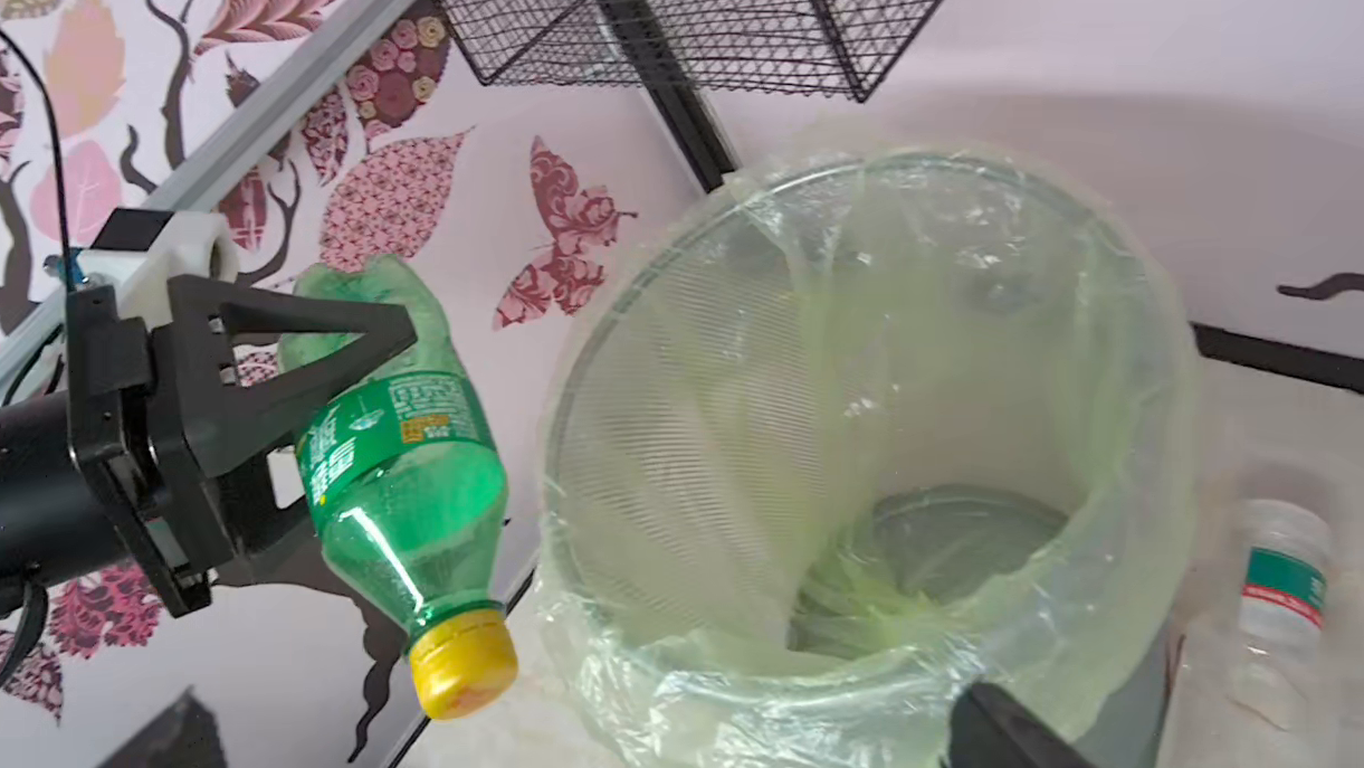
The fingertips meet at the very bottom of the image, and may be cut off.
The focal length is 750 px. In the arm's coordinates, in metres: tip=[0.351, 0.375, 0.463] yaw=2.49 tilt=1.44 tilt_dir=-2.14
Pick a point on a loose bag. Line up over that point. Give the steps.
Loose bag: at (703, 709)
Going straight down, the gripper lands: below the image
Gap right in the image ≈ -0.040 m
Gap up in the image ≈ 0.079 m
Image right, in the arm's axes = (cos(yaw), sin(yaw)) = (cos(2.49), sin(2.49)) = (-0.795, 0.606)
Image up, in the arm's axes = (-sin(yaw), cos(yaw)) = (-0.606, -0.795)
Move = gap right × image right + gap up × image up = -0.040 × (-0.795, 0.606) + 0.079 × (-0.606, -0.795) = (-0.016, -0.087) m
New position = tip + move = (0.351, 0.375) + (-0.016, -0.087) = (0.335, 0.288) m
Distance to move = √((-0.016)² + (-0.087)²) = 0.088 m
Lined up before the move (within 0.02 m)? 0.088 ≥ 0.02, so no
